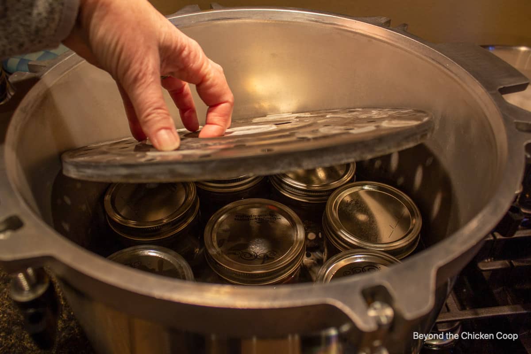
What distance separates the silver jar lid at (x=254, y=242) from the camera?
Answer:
41 cm
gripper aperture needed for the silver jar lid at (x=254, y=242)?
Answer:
7 cm
